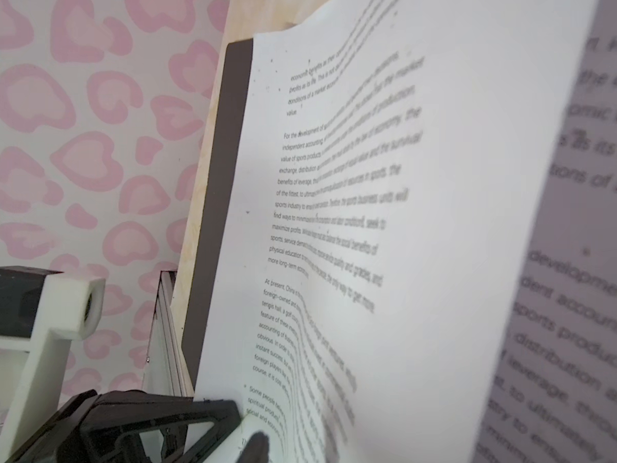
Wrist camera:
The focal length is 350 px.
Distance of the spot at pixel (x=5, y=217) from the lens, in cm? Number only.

44.3

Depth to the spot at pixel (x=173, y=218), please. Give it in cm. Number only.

52.8

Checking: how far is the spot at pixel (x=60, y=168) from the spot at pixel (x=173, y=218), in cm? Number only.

14.6

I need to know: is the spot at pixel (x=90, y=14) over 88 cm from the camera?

No.

